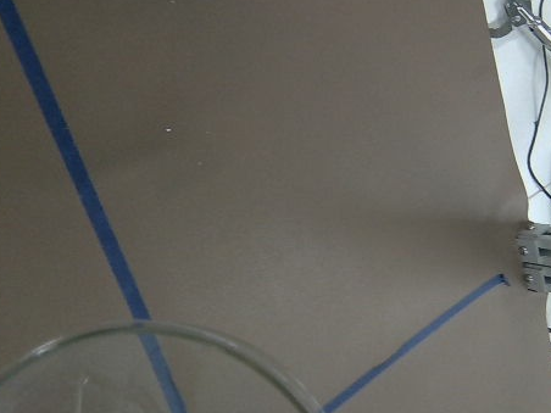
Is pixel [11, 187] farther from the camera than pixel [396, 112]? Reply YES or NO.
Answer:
NO
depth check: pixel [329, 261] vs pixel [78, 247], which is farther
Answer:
Between pixel [329, 261] and pixel [78, 247], the greater distance from the camera belongs to pixel [329, 261].
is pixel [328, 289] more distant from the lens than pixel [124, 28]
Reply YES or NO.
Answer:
YES
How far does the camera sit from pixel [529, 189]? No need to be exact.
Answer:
The estimated depth of pixel [529, 189] from the camera is 29 inches.
